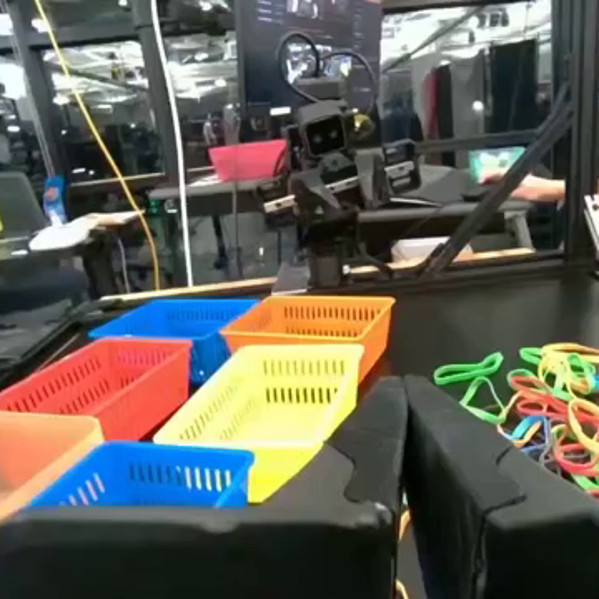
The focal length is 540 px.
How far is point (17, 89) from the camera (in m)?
3.317
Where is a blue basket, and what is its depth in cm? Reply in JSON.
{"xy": [168, 318], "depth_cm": 65.3}
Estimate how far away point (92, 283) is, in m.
2.354
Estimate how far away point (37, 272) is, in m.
2.836
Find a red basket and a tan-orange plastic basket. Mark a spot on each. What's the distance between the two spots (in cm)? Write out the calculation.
Red basket: at (87, 376), depth ≈ 51.8 cm
Tan-orange plastic basket: at (290, 318), depth ≈ 61.0 cm
Difference across the image ≈ 19.3 cm
Depth difference = 61.0 - 51.8 = 9.2 cm
Straight-line distance = √(difference across the image² + depth difference²) = √(19.3² + 9.2²) = 21.4 cm
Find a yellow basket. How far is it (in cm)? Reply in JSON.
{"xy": [272, 405], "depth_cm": 48.1}
